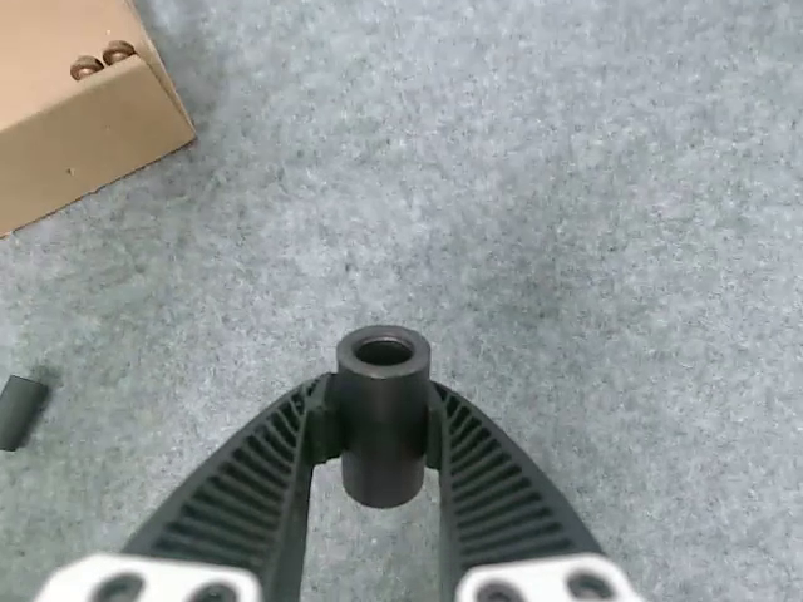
Of the two, the black sleeve at column 383, row 422 and the spare sleeve at column 20, row 409, which one is farther back?
Answer: The spare sleeve
